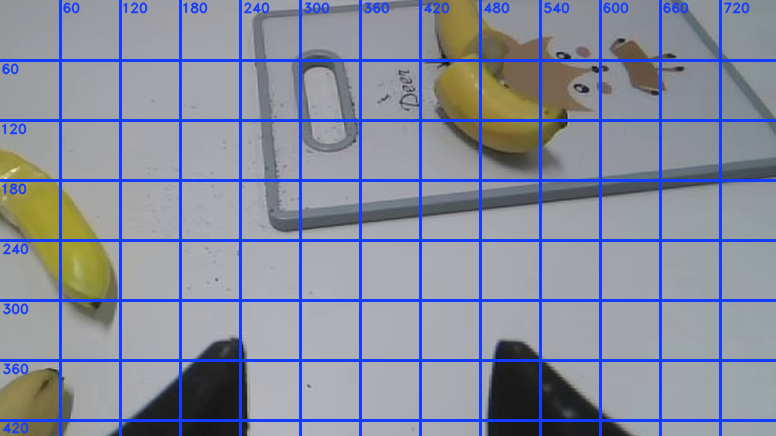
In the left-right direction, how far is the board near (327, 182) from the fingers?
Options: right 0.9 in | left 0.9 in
left 0.9 in
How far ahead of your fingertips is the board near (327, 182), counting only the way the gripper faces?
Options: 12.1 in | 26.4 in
12.1 in
